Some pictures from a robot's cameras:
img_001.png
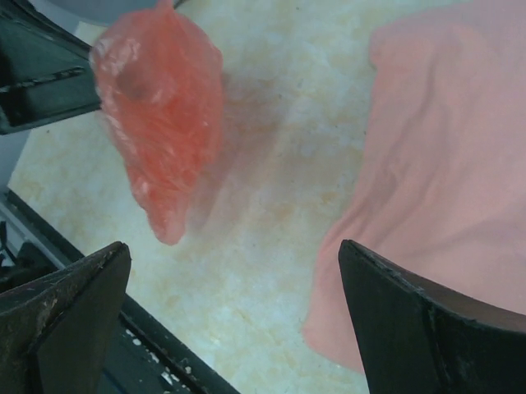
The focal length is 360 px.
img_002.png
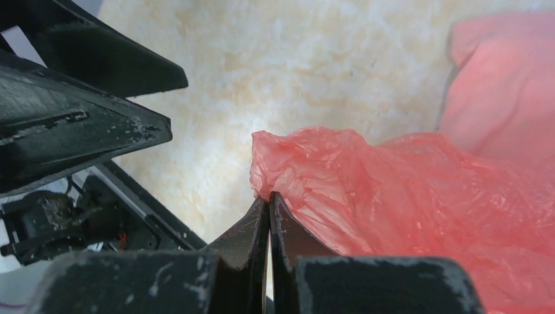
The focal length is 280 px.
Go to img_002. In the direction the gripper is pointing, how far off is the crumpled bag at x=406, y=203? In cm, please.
5.0 centimeters or so.
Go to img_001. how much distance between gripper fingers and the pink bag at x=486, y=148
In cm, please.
approx 23.0 centimeters
